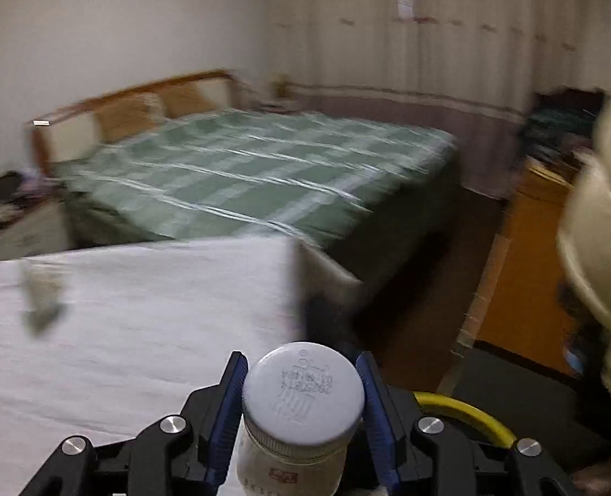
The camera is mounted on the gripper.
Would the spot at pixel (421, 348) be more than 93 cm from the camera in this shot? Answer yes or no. Yes
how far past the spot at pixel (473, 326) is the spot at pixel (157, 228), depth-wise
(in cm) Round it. 48 cm
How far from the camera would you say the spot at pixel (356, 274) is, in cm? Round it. 111 cm
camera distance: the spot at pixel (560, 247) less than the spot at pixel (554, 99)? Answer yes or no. Yes
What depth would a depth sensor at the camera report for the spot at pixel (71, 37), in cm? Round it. 166 cm
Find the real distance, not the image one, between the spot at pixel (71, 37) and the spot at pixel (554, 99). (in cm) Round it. 338 cm
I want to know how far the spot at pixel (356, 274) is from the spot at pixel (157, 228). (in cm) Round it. 68 cm
